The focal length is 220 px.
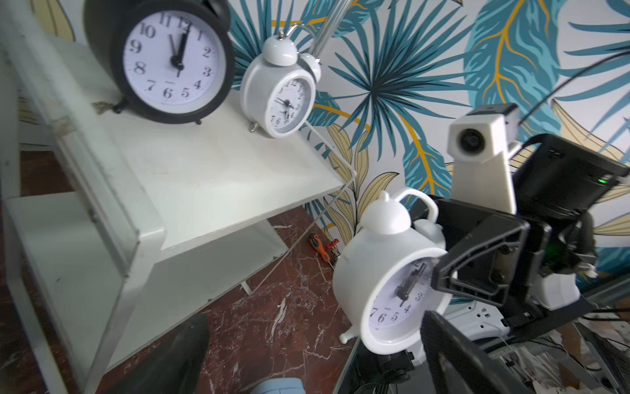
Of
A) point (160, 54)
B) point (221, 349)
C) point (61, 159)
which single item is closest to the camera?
point (61, 159)

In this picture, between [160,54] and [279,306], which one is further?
[279,306]

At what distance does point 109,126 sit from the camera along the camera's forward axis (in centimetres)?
14.9

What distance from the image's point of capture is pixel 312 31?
738mm

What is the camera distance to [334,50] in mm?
770

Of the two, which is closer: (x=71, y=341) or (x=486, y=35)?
(x=71, y=341)

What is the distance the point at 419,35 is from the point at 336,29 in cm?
27.8

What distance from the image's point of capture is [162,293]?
256mm

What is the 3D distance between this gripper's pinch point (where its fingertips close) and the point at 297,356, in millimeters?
470

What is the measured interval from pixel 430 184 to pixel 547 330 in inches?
15.49

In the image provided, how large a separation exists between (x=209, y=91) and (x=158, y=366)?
0.195 metres

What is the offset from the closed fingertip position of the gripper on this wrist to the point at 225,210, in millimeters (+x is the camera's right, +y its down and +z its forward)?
(-66, -40, 68)

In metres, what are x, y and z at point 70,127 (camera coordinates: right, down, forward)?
(-0.146, -0.038, 0.131)

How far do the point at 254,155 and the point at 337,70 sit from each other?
670 mm

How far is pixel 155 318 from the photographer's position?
0.237 metres

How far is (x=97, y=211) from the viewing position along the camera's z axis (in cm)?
11.2

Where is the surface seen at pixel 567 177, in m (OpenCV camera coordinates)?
(0.227, -0.015, 0.197)

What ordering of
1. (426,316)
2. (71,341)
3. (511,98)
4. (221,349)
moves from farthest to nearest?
(511,98) → (221,349) → (71,341) → (426,316)

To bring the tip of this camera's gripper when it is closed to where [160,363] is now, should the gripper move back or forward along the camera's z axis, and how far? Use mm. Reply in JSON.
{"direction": "back", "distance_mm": 28}

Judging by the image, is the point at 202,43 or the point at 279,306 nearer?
the point at 202,43

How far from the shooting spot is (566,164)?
196mm

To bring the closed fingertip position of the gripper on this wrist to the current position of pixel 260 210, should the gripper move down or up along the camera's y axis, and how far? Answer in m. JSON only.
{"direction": "up", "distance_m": 0.039}

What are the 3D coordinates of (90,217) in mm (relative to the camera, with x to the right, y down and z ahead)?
(-117, 10, 114)

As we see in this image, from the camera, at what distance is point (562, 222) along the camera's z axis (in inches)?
8.41

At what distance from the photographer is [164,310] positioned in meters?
0.246

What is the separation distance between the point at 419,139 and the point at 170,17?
679 millimetres

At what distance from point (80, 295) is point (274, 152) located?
235 mm
